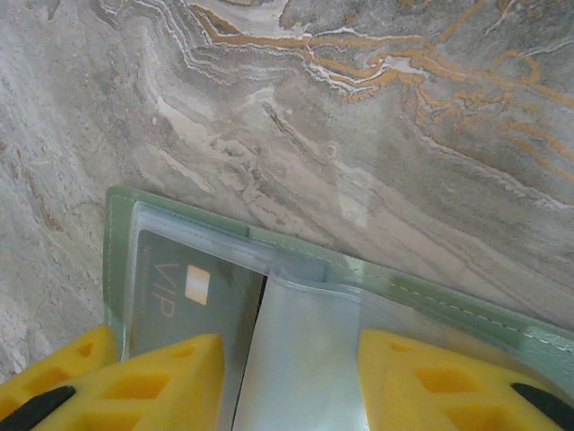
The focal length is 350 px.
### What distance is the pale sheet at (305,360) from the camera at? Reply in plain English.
The camera is 10.4 centimetres from the pale sheet at (305,360).

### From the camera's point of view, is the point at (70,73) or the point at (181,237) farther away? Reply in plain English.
The point at (70,73) is deeper.

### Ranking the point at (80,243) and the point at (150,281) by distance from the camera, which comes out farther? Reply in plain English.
Probably the point at (80,243).

